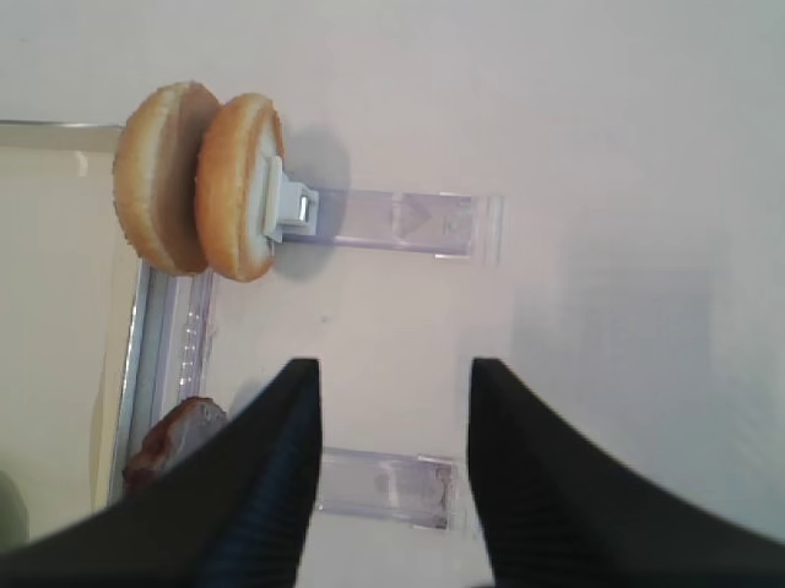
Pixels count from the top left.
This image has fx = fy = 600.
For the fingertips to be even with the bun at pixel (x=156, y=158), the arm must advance 15.2 cm.
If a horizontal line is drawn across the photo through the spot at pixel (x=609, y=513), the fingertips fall above it.
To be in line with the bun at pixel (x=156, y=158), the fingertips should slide 10.0 cm left.
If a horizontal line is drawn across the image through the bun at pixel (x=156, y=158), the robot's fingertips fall below it.
